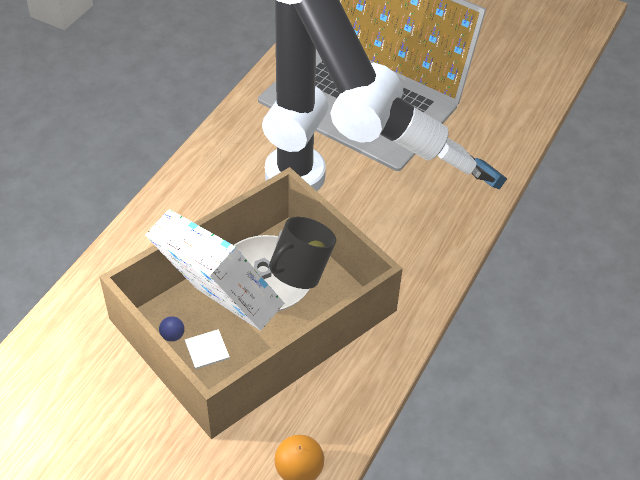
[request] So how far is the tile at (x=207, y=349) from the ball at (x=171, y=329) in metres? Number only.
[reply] 0.07
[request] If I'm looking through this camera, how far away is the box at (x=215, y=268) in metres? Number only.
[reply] 1.48
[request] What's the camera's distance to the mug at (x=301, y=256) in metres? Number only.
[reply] 1.63
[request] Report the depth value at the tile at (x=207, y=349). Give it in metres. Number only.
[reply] 1.66
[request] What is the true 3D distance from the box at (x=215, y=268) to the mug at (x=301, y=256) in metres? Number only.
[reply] 0.20
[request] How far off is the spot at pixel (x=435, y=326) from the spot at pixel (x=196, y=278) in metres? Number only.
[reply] 0.42
